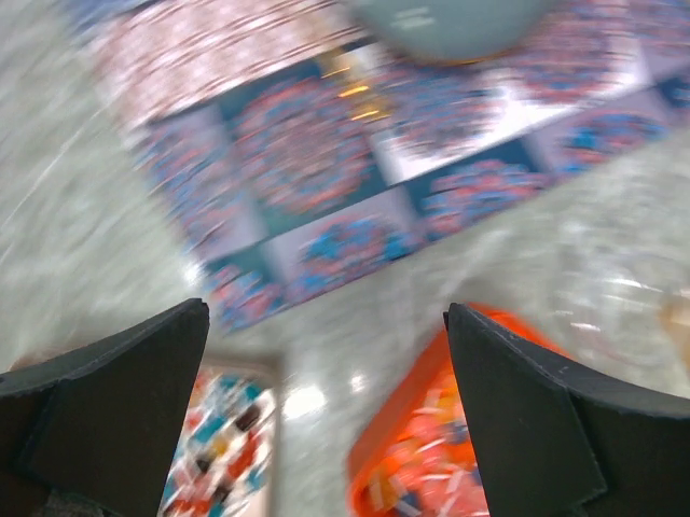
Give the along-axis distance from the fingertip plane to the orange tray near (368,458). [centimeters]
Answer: 0.8
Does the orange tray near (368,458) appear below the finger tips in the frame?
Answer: yes
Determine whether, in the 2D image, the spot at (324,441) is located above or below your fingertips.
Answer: below
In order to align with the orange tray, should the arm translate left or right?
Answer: right
